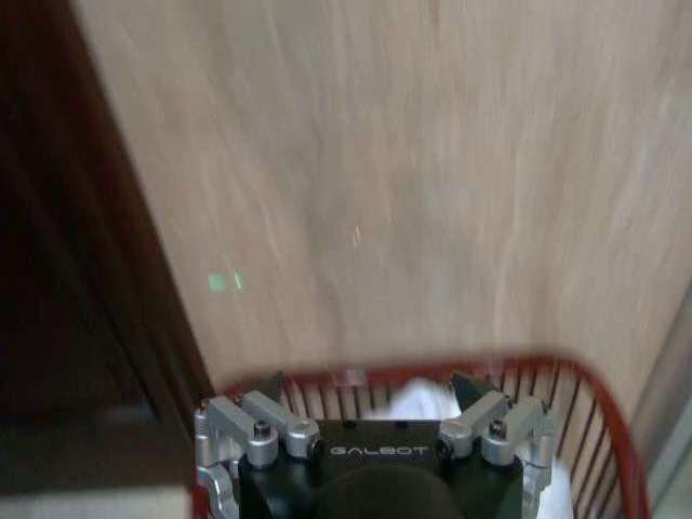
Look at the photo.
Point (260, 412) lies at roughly 6 in from the camera.
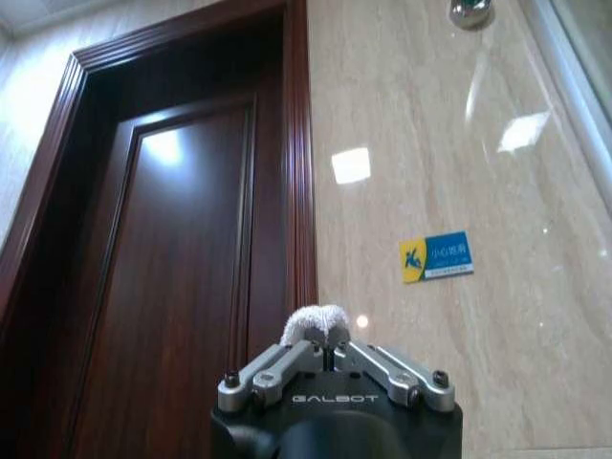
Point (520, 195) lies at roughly 22 in from the camera.
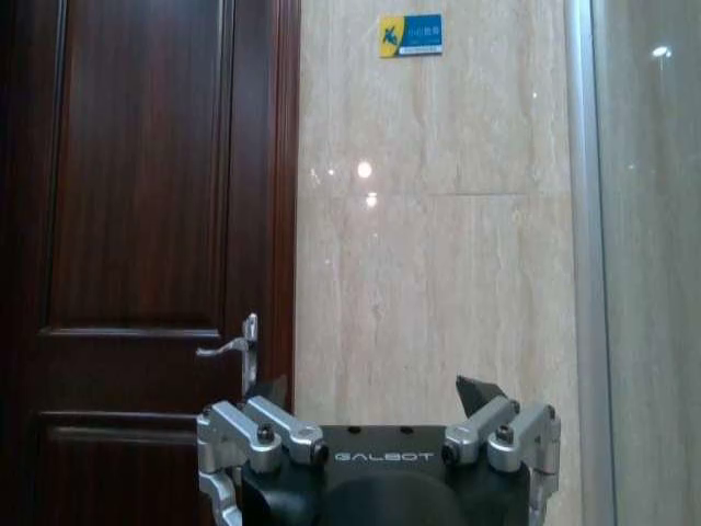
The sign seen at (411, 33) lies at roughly 27 in from the camera.
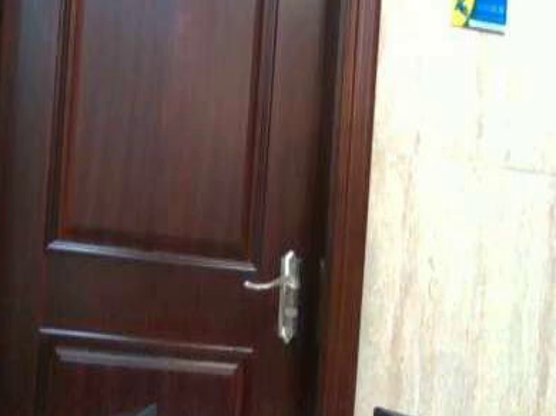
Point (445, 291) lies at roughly 37 in from the camera.
